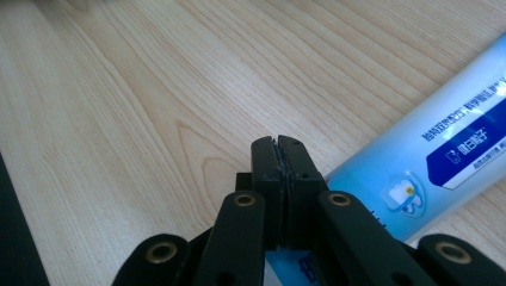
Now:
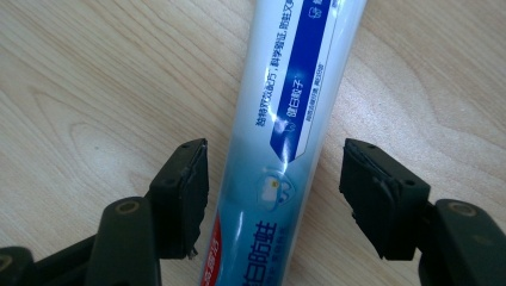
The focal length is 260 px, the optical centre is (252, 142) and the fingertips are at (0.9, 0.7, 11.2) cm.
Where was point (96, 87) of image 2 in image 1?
[240, 128]
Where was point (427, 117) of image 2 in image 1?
out of view
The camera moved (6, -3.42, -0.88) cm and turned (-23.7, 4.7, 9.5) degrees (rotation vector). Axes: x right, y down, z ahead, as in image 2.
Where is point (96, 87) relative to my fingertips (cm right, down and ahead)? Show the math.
Same point in image 1: (240, 128)
Lens distortion: small
With the camera's turn undone = (240, 128) rotated by (23.7, -4.7, -9.5) degrees = (203, 15)
Disparity in x = 203 - 96 = 107 px
Pixels from centre = 203 - 252 = -49 px
Depth = (focal length * move right - pixels from centre * move ahead) / disparity = (260 * 6 - (-49) * (-0.88)) / 107 = (1560 - 43.12) / 107 = 1516.88 / 107 = 14.2 cm
Right of the camera = (x - centre x) * depth / focal length = (96 - 252) * 14.2 / 260 = -8.5 cm
Down from the camera = (y - centre y) * depth / focal length = (87 - 142) * 14.2 / 260 = -3.0 cm
Offset = (right, down, depth) - fingertips = (-8.5, -3.0, 14.2) - (0.9, 0.7, 11.2) = (-9.4, -3.7, 3.0) cm
If I closed now, would that point be between the fingertips? no
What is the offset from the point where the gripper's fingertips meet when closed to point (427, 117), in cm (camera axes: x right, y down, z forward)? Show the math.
Same point in image 1: out of view, so can't triangulate
Depth by eye ≈ 12.5 cm
Right of the camera = (x - centre x) * depth / focal length = (427 - 252) * 12.5 / 260 = 8.4 cm
Down from the camera = (y - centre y) * depth / focal length = (117 - 142) * 12.5 / 260 = -1.2 cm
Offset = (right, down, depth) - fingertips = (8.4, -1.2, 12.5) - (0.9, 0.7, 11.2) = (7.5, -1.9, 1.3) cm
If I closed now, would that point be between the fingertips? no
